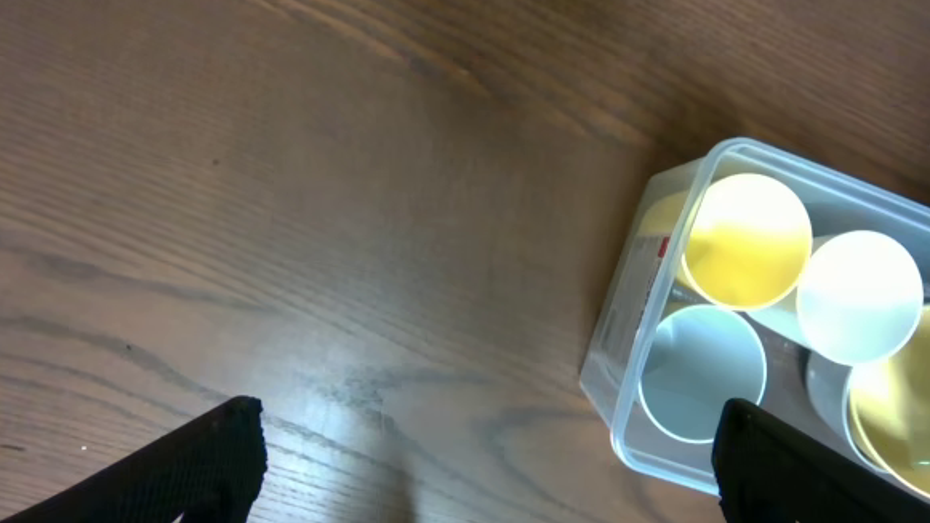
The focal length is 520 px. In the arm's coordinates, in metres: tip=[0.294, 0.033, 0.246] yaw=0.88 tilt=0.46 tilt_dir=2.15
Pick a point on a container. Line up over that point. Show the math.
Container: pixel (850, 207)
Spot straight below the gripper: (425, 283)
Offset right in the picture ≈ 0.241 m
Offset up in the picture ≈ 0.052 m
Picture right, in the arm's axes = (cos(yaw), sin(yaw)) = (cos(0.88), sin(0.88)) = (0.637, 0.771)
Picture up, in the arm's axes = (-sin(yaw), cos(yaw)) = (-0.771, 0.637)
Move = offset right · picture right + offset up · picture up = 0.241 · (0.637, 0.771) + 0.052 · (-0.771, 0.637) = (0.113, 0.219) m
Target = tip + move = (0.294, 0.033) + (0.113, 0.219) = (0.407, 0.252) m
Length of the move = √(0.113² + 0.219²) = 0.246 m
Lined up before the move (within 0.02 m)? 0.246 ≥ 0.02, so no
